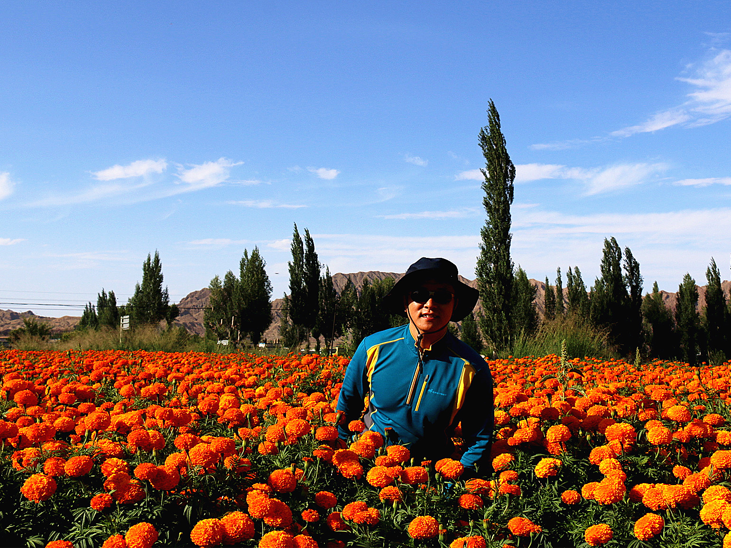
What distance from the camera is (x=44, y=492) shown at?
1.58 metres

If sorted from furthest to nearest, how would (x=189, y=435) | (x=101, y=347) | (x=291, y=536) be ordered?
(x=101, y=347) > (x=189, y=435) > (x=291, y=536)

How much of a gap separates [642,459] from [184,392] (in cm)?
250

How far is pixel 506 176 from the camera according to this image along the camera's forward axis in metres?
16.8

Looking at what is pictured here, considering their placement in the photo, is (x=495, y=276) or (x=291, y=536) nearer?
(x=291, y=536)

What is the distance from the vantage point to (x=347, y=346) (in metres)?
12.7

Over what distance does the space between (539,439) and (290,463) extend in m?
1.03

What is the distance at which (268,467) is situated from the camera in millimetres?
1986

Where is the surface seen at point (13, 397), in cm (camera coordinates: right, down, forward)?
(-184, 64, 288)

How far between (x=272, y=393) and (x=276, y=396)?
4 centimetres

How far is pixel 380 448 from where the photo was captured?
7.15 feet

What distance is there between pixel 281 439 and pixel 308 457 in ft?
0.39

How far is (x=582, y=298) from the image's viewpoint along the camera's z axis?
102ft

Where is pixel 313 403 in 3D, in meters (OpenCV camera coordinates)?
(-0.26, 0.65, 2.80)

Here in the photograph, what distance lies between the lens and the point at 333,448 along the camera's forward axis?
2.11 m

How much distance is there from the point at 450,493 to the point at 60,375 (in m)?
3.69

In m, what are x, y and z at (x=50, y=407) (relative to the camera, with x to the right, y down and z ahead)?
(-1.59, 0.67, 2.78)

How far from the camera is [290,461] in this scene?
2029 mm

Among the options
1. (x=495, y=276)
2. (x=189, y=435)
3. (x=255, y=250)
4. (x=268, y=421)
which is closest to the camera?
(x=189, y=435)

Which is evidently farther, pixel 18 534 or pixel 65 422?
pixel 65 422

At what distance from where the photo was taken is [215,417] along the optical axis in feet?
9.02

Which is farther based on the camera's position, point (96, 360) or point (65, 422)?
point (96, 360)

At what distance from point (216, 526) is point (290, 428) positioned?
620mm
